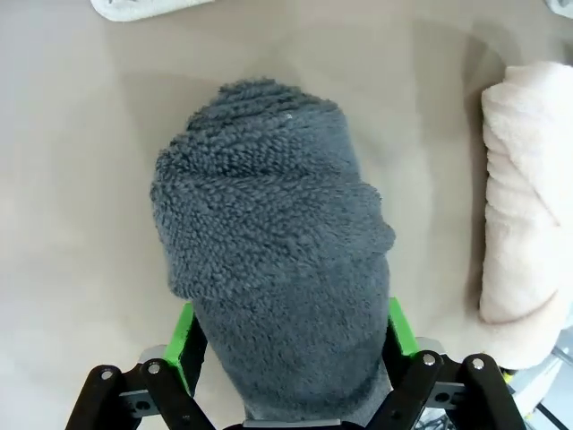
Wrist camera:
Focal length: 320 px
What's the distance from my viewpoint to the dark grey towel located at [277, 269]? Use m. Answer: 0.082 metres
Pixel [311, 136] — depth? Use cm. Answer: 8.6 centimetres
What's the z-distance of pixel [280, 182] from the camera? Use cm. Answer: 8.4 centimetres
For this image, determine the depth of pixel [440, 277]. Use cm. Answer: 20.5 centimetres
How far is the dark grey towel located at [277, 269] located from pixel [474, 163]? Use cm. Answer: 16.8 centimetres
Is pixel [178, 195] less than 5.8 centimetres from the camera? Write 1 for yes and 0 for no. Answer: 0
